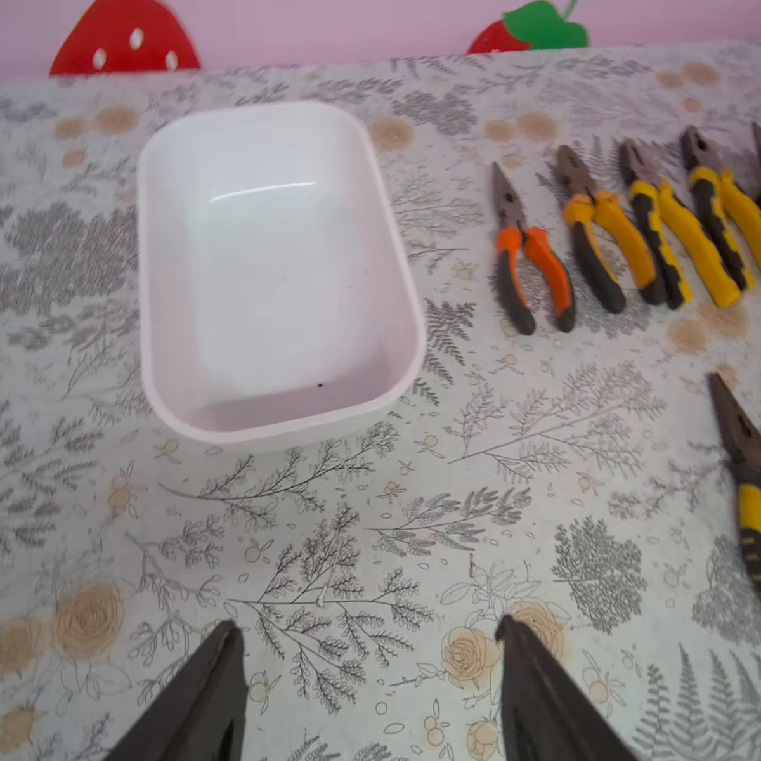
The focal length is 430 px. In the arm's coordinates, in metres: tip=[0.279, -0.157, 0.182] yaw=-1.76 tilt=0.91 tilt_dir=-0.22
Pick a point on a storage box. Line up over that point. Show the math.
Storage box: at (264, 277)
Spot straight below the gripper: (373, 619)
Offset right in the image ≈ -0.088 m
Offset up in the image ≈ 0.224 m
Image right, in the arm's axes = (cos(yaw), sin(yaw)) = (cos(-1.76), sin(-1.76)) = (-0.188, -0.982)
Image up, in the arm's axes = (-sin(yaw), cos(yaw)) = (0.982, -0.188)
Move = offset right × image right + offset up × image up = -0.088 × (-0.188, -0.982) + 0.224 × (0.982, -0.188) = (0.237, 0.044) m
Target = tip + move = (0.279, -0.157) + (0.237, 0.044) = (0.516, -0.113) m
Length of the move = √(0.237² + 0.044²) = 0.241 m
Already lined up (within 0.02 m)? 0.241 ≥ 0.02, so no
